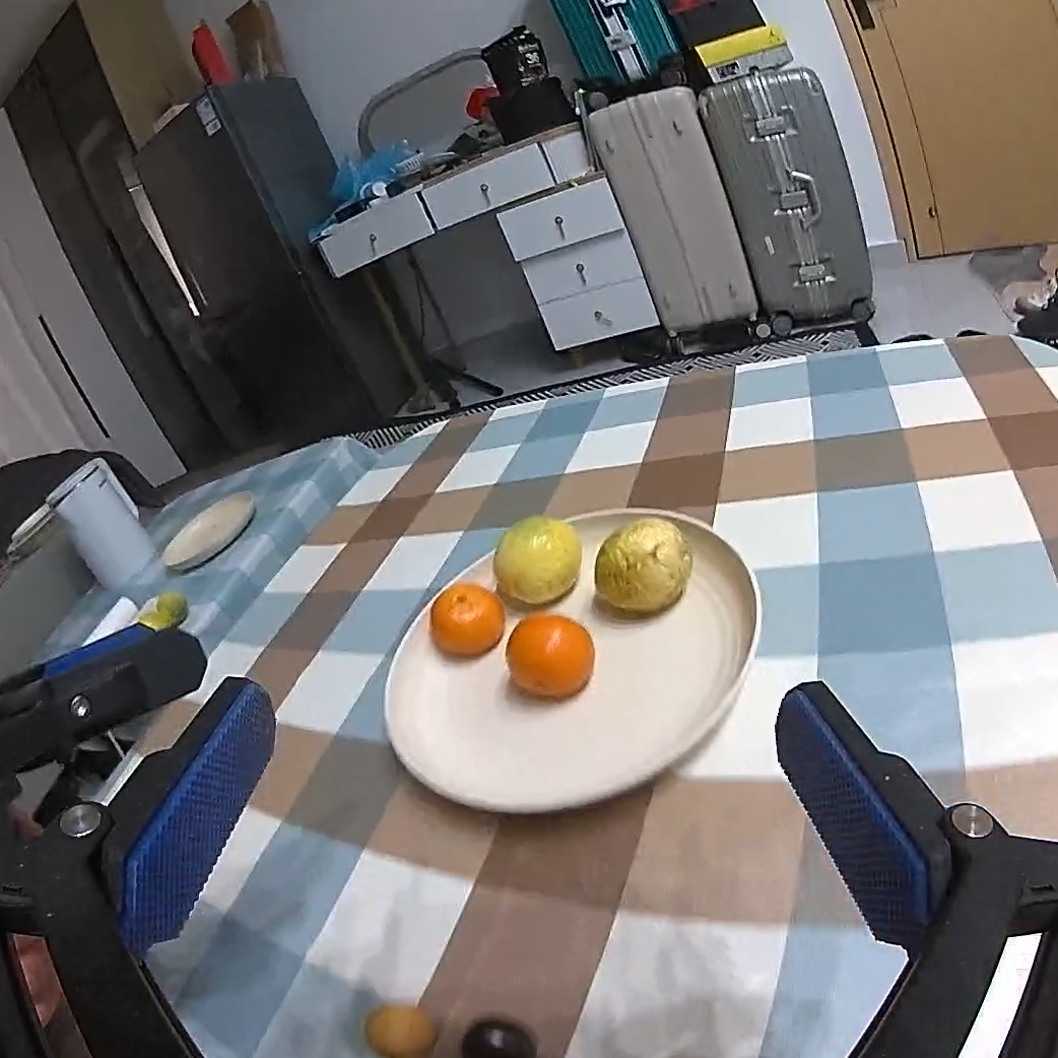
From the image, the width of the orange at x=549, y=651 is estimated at 4.3 centimeters.
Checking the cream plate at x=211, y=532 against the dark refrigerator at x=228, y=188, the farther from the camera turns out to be the dark refrigerator.
